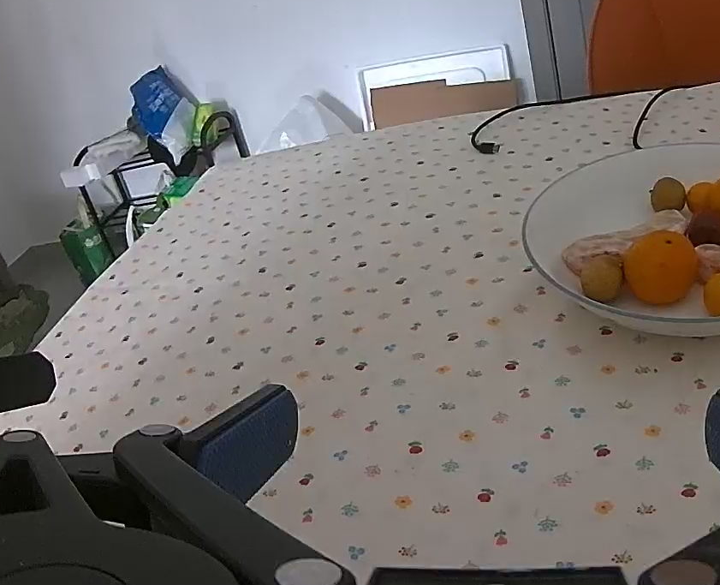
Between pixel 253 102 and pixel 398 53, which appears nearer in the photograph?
pixel 398 53

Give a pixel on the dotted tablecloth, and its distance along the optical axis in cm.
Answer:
[411,323], 39.8 cm

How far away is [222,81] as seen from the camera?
6.728 feet

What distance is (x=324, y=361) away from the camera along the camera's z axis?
0.391 metres

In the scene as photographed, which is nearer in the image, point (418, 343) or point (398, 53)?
point (418, 343)

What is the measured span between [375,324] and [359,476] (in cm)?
12.7

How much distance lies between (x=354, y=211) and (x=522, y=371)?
0.262m

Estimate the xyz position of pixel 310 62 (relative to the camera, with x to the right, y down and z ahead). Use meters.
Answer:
(-0.176, -0.714, 1.934)

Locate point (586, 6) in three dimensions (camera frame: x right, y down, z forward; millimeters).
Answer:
(612, -804, 1584)

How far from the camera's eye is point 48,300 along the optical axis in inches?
93.95

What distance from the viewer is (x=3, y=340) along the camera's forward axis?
2.230 meters

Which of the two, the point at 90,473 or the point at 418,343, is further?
the point at 418,343

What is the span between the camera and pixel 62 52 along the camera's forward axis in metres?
2.143

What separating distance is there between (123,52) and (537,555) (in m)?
2.273

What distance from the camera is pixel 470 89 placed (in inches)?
69.56

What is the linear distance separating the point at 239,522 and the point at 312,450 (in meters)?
0.262

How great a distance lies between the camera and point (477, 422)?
0.310 m

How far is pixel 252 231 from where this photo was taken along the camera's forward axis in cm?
58.4

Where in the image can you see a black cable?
[556, 101]
